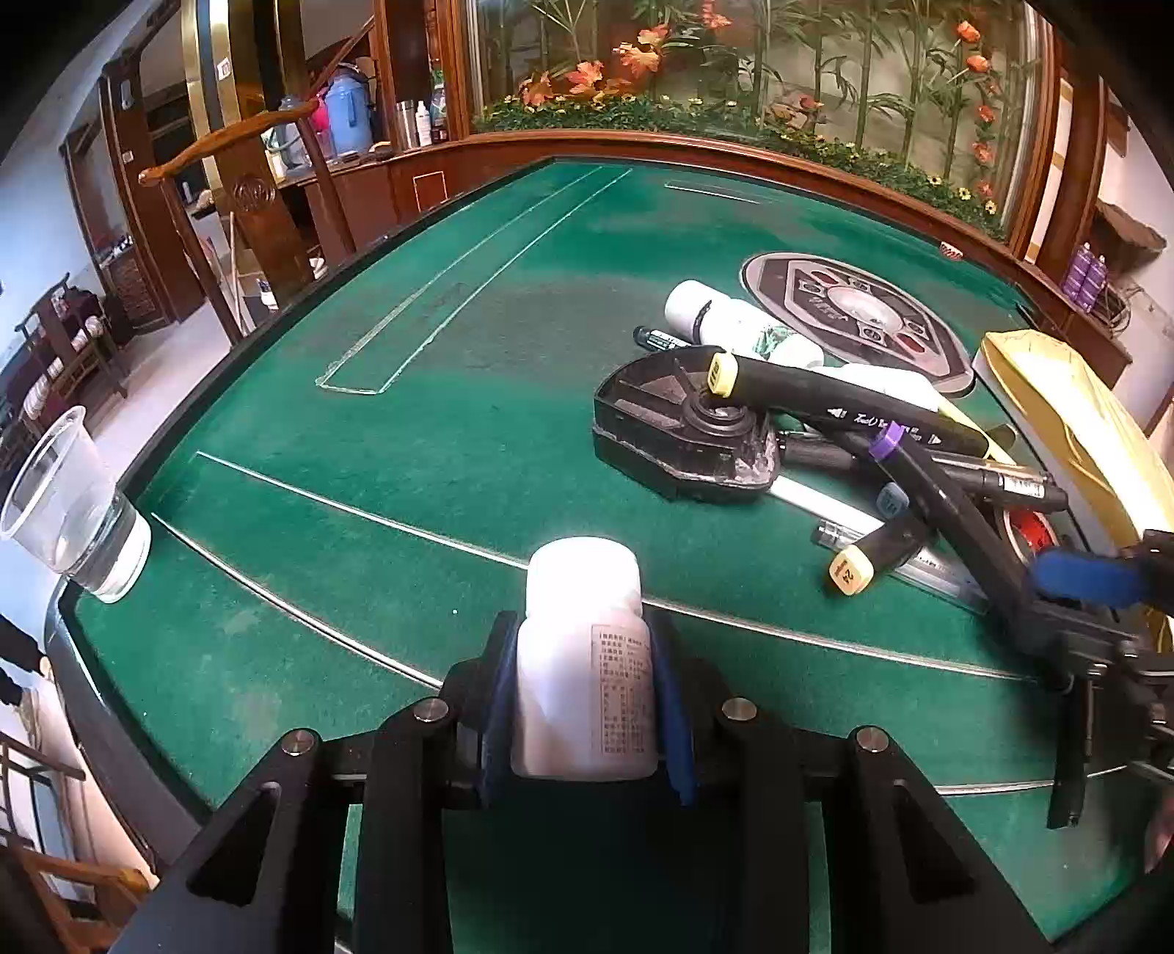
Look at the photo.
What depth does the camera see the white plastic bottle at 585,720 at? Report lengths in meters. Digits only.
0.083
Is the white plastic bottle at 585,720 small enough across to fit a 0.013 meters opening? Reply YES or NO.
NO
